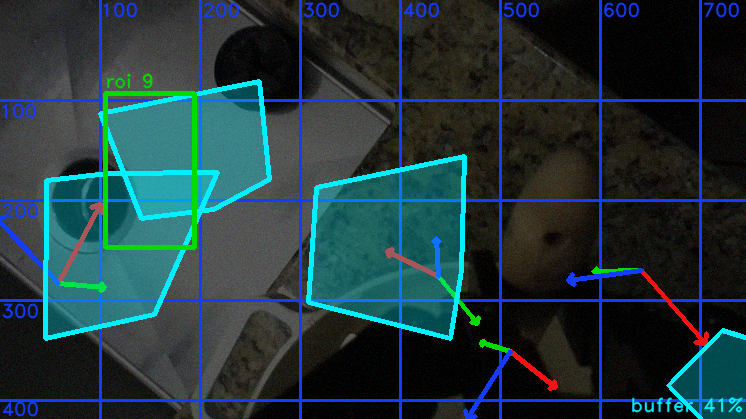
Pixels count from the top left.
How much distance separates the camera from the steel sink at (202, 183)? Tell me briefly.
Roughly 53.5 cm from the viewpoint.

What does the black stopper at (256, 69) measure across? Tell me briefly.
8.7 cm or so.

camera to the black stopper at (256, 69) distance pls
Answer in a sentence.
That's 49.4 cm.

